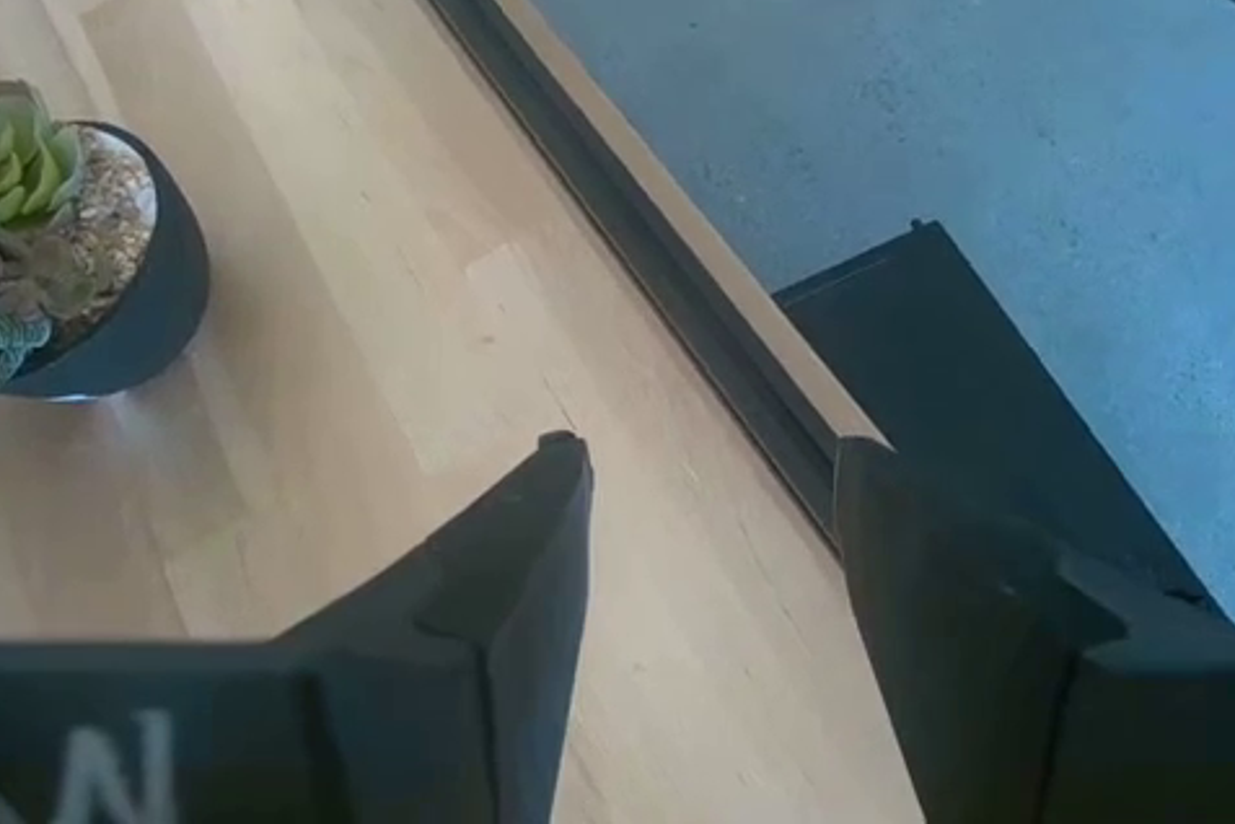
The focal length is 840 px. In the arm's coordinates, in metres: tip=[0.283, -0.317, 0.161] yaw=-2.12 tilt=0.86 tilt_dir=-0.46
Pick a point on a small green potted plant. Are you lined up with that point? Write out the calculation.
Small green potted plant: at (45, 255)
Spot straight below the gripper: (713, 677)
Error right in the picture ≈ -0.203 m
Error up in the picture ≈ 0.116 m
Picture right, in the arm's axes = (cos(yaw), sin(yaw)) = (cos(-2.12), sin(-2.12)) = (-0.522, -0.853)
Picture up, in the arm's axes = (-sin(yaw), cos(yaw)) = (0.853, -0.522)
Move = error right · picture right + error up · picture up = -0.203 · (-0.522, -0.853) + 0.116 · (0.853, -0.522) = (0.205, 0.113) m
Goal = tip + move = (0.283, -0.317) + (0.205, 0.113) = (0.488, -0.204) m
Distance to move = √(0.205² + 0.113²) = 0.234 m
Lined up (within 0.02 m)? 0.234 ≥ 0.02, so no
